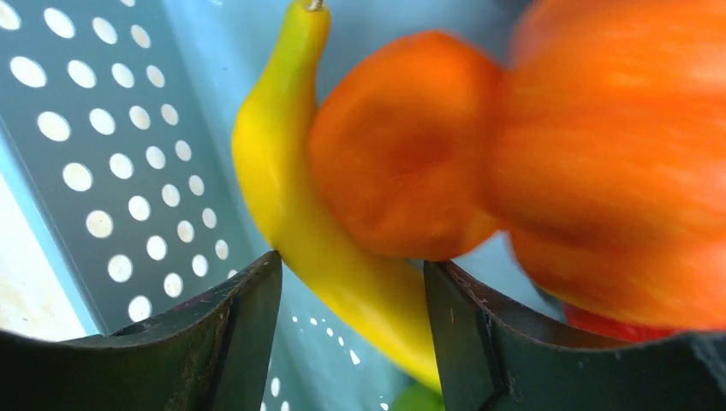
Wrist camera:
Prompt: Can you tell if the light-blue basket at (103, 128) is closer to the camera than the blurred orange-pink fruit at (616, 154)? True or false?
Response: false

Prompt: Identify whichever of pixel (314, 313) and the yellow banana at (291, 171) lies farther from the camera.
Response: pixel (314, 313)

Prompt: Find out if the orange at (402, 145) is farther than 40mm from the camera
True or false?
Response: true

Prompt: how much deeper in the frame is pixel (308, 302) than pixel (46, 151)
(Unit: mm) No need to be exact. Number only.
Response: 87

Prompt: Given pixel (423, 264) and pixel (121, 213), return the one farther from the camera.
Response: pixel (423, 264)

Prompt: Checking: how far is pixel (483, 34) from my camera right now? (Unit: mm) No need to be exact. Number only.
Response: 139

